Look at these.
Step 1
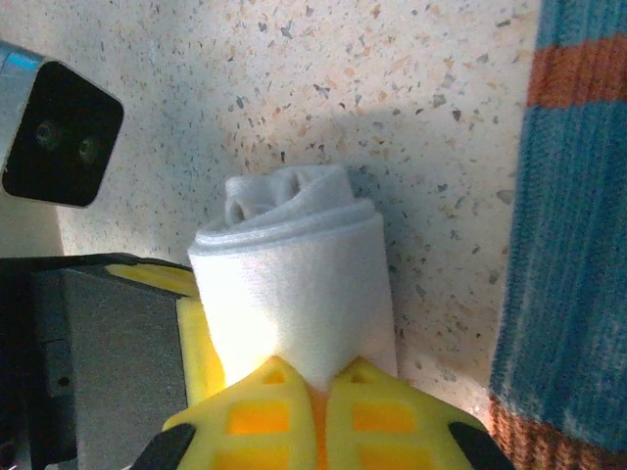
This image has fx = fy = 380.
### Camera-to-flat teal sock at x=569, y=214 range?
2.5 inches

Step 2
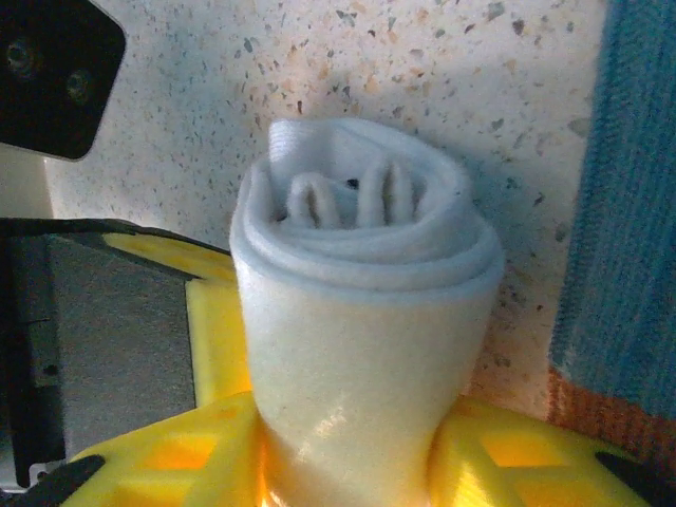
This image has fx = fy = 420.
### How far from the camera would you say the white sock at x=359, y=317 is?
2.4 inches

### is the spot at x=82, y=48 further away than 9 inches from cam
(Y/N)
N

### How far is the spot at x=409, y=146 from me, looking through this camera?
3.4 inches

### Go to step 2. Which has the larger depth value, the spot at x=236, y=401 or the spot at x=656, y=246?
the spot at x=236, y=401

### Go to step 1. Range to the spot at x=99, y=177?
5.7 inches

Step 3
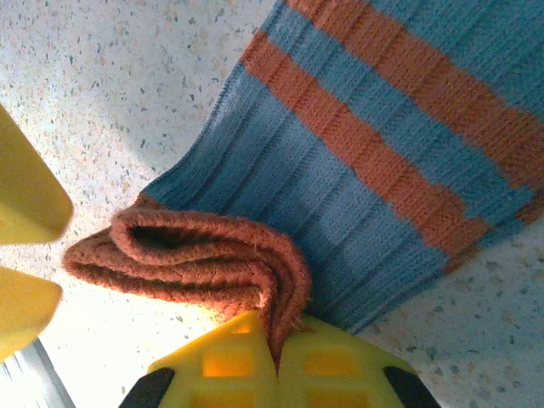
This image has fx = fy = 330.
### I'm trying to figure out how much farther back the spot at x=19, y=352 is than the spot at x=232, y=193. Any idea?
6.6 inches

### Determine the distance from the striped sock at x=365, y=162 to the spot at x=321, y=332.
1.6 inches

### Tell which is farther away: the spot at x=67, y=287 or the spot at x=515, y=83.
the spot at x=67, y=287

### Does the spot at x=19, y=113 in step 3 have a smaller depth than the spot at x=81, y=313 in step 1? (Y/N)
N

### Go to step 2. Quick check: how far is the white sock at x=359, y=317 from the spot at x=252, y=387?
1.2 inches

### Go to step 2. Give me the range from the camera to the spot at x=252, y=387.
3.1 inches

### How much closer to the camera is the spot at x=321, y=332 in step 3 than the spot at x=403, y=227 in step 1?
0.9 inches

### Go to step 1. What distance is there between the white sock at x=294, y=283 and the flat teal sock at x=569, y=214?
2.1 inches

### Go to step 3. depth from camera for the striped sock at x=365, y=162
3.1 inches

